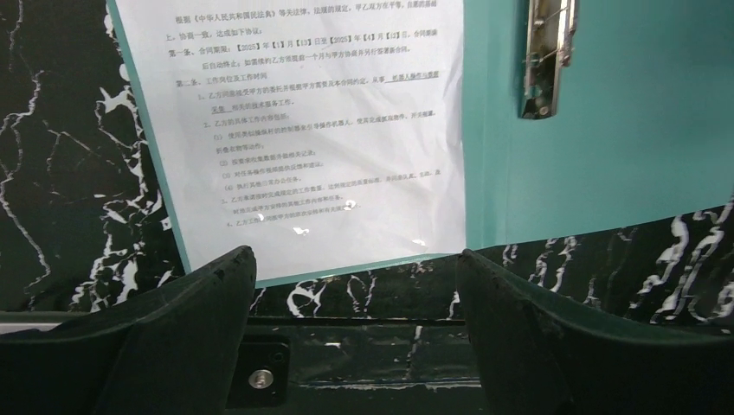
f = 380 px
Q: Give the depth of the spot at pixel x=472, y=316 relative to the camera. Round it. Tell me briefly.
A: Approximately 0.13 metres.
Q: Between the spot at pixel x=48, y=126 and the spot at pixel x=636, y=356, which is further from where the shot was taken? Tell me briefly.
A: It would be the spot at pixel x=48, y=126.
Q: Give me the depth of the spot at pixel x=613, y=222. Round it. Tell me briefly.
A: Roughly 0.33 metres.
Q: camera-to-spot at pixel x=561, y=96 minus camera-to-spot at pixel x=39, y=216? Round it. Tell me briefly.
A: Estimated 0.04 metres.
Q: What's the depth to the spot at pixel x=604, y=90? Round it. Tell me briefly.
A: 0.29 metres, roughly.
